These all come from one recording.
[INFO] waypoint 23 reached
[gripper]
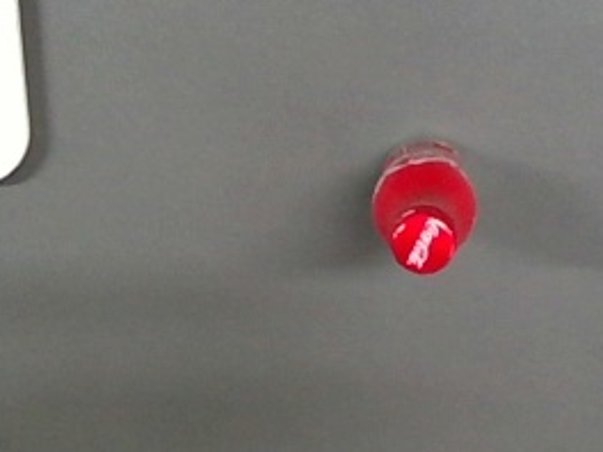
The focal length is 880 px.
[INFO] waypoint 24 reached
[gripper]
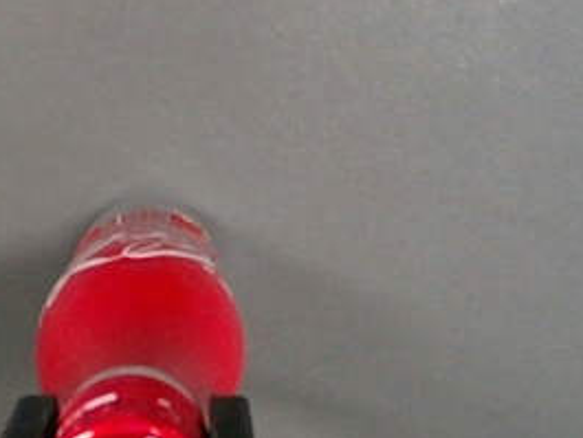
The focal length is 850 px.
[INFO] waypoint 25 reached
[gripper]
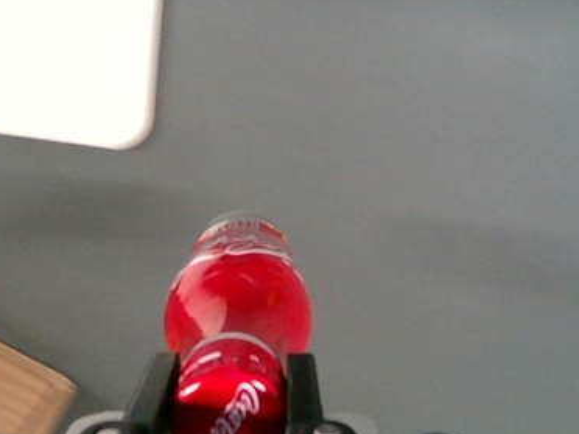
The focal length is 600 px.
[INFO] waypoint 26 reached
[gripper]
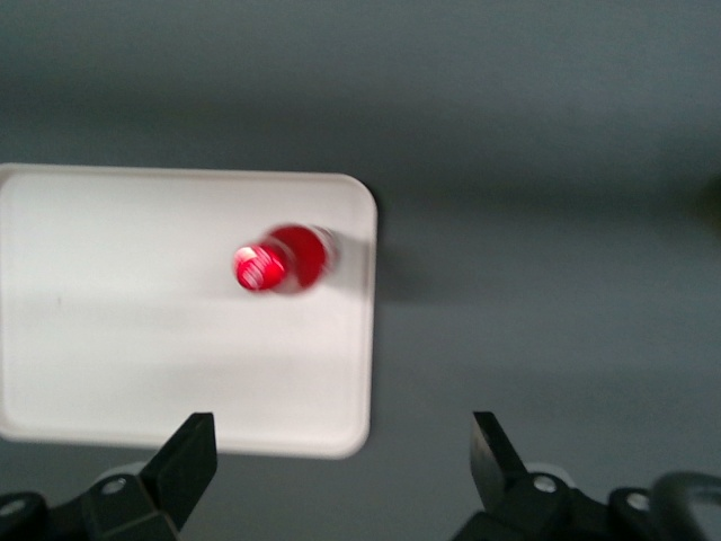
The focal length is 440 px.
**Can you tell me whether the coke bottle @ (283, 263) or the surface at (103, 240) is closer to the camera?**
Looking at the coke bottle @ (283, 263) and the surface at (103, 240), what sits nearer the lens is the coke bottle @ (283, 263).

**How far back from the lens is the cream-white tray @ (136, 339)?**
The depth of the cream-white tray @ (136, 339) is 0.418 metres.

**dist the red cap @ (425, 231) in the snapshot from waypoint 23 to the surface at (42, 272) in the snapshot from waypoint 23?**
The distance separating the red cap @ (425, 231) in the snapshot from waypoint 23 and the surface at (42, 272) in the snapshot from waypoint 23 is roughly 0.304 metres.

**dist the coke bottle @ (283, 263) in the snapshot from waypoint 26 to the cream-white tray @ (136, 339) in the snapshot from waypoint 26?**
As the crow flies, the coke bottle @ (283, 263) in the snapshot from waypoint 26 to the cream-white tray @ (136, 339) in the snapshot from waypoint 26 is 0.263 metres.

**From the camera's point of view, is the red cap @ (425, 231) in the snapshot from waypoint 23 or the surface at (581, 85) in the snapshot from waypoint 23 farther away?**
Checking the surface at (581, 85) in the snapshot from waypoint 23 against the red cap @ (425, 231) in the snapshot from waypoint 23, the farther from the camera turns out to be the surface at (581, 85) in the snapshot from waypoint 23.

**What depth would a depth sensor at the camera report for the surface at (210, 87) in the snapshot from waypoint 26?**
The surface at (210, 87) in the snapshot from waypoint 26 lies at roughly 0.398 metres from the camera.

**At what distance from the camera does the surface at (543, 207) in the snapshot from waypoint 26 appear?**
The camera depth at the surface at (543, 207) in the snapshot from waypoint 26 is 0.405 metres.

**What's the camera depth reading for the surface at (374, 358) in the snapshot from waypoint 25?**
The z-distance from the camera to the surface at (374, 358) in the snapshot from waypoint 25 is 0.629 metres.

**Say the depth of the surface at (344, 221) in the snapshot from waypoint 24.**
In camera coordinates, the surface at (344, 221) in the snapshot from waypoint 24 has a depth of 0.330 metres.

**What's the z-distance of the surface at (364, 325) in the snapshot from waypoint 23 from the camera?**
Along the camera's viewing axis, the surface at (364, 325) in the snapshot from waypoint 23 is 0.565 metres out.

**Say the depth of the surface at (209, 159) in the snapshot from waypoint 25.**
The camera is separated from the surface at (209, 159) in the snapshot from waypoint 25 by 0.555 metres.

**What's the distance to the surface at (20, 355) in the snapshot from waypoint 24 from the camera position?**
The z-distance from the camera to the surface at (20, 355) in the snapshot from waypoint 24 is 0.321 metres.

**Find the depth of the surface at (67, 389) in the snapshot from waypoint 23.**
From where the picture was taken, the surface at (67, 389) in the snapshot from waypoint 23 is about 0.599 metres away.

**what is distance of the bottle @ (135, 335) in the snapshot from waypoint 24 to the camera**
Along the camera's viewing axis, the bottle @ (135, 335) in the snapshot from waypoint 24 is 0.173 metres out.

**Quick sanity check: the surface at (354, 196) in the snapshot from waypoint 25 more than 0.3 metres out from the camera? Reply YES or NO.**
YES

